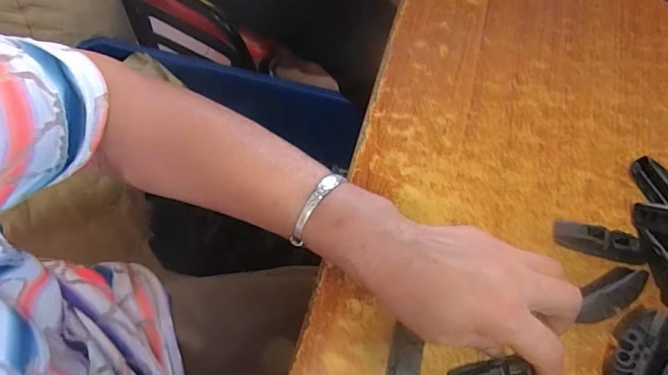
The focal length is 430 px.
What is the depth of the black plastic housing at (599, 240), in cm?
34.1
